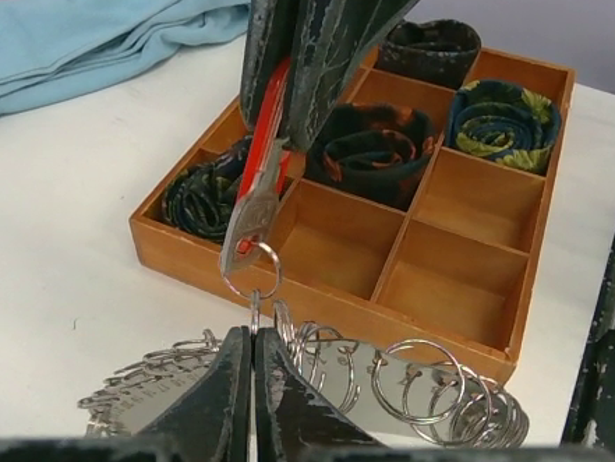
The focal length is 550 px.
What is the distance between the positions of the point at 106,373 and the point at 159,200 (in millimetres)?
124

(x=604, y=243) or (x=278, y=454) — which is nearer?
(x=278, y=454)

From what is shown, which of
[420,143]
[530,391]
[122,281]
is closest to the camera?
[530,391]

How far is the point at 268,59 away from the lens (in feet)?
0.370

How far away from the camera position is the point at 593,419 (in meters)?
0.341

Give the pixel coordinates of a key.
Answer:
(255,193)

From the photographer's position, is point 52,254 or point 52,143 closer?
point 52,254

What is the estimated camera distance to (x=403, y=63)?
0.496m

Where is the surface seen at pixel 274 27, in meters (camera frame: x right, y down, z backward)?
(-0.007, -0.040, -0.110)

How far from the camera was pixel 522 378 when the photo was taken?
0.358m

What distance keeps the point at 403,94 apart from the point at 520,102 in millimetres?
97

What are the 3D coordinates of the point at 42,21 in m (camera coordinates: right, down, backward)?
(-0.268, -0.212, -0.542)

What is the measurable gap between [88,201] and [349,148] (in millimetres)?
216

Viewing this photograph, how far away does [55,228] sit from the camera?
0.417 m

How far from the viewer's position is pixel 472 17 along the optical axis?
680mm

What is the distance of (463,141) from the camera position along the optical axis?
1.421ft

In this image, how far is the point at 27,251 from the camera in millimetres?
399

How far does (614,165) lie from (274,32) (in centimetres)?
49.8
